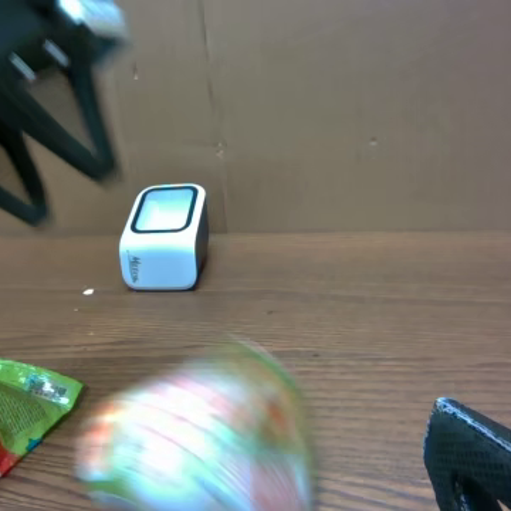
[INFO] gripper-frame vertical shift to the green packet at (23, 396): down by 18 centimetres
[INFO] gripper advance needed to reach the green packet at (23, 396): 20 centimetres
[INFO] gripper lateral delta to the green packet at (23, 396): left by 14 centimetres
